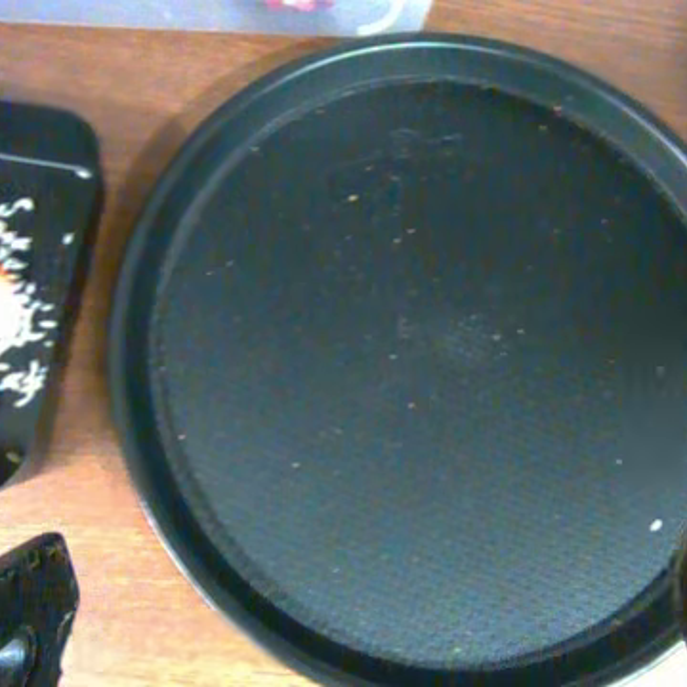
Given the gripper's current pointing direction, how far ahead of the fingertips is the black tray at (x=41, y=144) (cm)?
26.3 cm
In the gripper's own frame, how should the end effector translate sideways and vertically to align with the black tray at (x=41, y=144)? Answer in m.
0.176 m left, 0.025 m up
